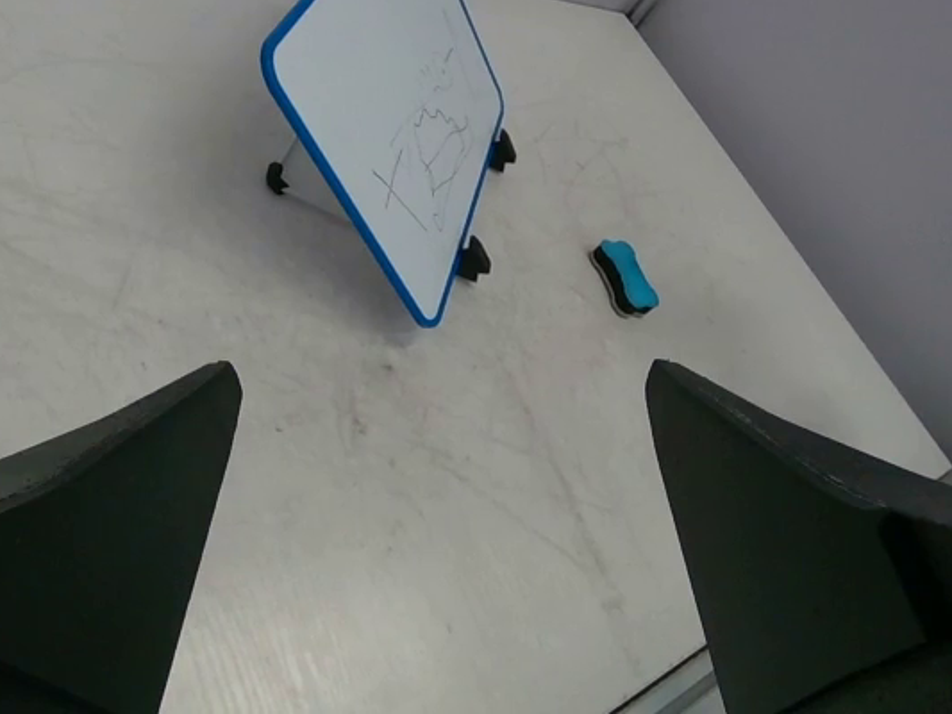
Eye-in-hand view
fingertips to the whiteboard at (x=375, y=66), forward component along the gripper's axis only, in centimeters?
31.6 cm

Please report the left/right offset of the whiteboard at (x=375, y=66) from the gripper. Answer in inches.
left by 1.9 in

